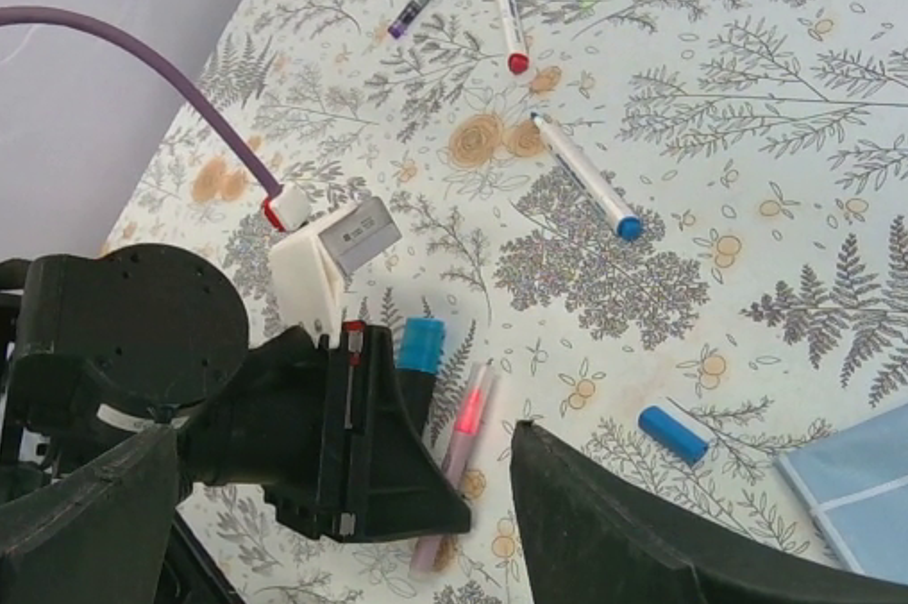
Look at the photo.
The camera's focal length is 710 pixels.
What's the remaining forward stroke to the blue cap at (424, 335)? Round it. Answer in a sentence.
Measured along the approach axis, the fingertips are short of the blue cap at (424, 335) by 19cm.

Relative to the gripper, is the blue cloth at (857, 478) on the left? Yes or no?
no

What is the separation between the fingertips and the pink pen at (467, 424)? Round it. Answer in a sentence.
The distance from the fingertips to the pink pen at (467, 424) is 25cm.

How far in front of the tool tip does the blue cloth at (857, 478) sit along the gripper's axis, ignoring sideways offset? Round it. Answer in a sentence.
Only counting the approach direction, the blue cloth at (857, 478) is forward of the fingertip plane by 6cm.

Estimate the left/right move needed to align the gripper with the blue cap at (424, 335). Round it. Answer in a sentence.
Measured left/right from the fingertips, the blue cap at (424, 335) sits 4cm right.

